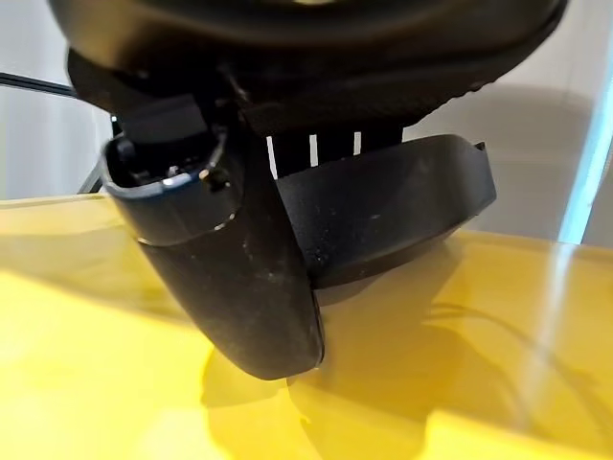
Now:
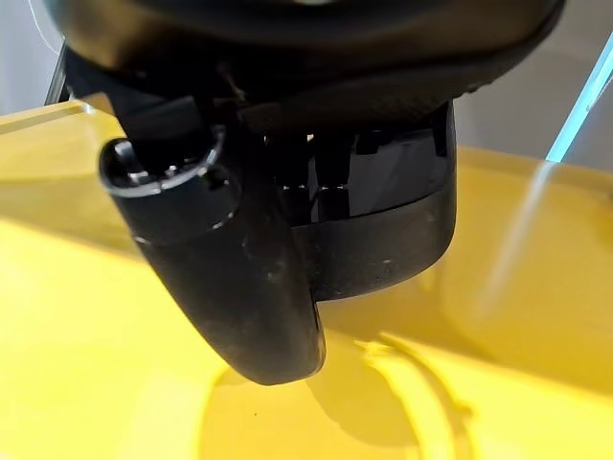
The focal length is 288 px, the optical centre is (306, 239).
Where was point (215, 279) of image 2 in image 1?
on the gripper
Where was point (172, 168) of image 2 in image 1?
on the gripper
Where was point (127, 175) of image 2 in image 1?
on the gripper
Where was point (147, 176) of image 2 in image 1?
on the gripper
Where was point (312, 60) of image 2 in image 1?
on the gripper
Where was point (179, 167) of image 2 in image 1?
on the gripper
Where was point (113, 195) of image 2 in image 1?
on the gripper
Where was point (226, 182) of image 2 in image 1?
on the gripper
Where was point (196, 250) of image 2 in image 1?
on the gripper
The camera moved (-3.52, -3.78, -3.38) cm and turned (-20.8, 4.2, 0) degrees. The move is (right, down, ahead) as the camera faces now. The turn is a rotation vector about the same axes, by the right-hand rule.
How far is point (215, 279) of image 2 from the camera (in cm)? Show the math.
In image 1: it moves with the camera, so can't triangulate
Depth ≈ 6.0 cm
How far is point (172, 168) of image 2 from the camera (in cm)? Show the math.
In image 1: it moves with the camera, so can't triangulate
Depth ≈ 5.3 cm
